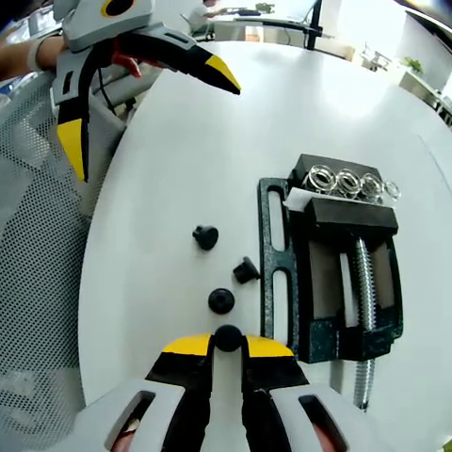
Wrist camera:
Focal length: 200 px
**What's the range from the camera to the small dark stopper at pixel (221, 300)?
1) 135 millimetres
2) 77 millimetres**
1

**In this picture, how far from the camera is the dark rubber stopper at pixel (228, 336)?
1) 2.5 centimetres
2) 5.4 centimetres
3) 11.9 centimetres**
3

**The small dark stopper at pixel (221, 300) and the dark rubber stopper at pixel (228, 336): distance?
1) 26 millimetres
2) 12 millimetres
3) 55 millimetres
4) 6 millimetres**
1

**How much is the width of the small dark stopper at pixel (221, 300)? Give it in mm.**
18 millimetres

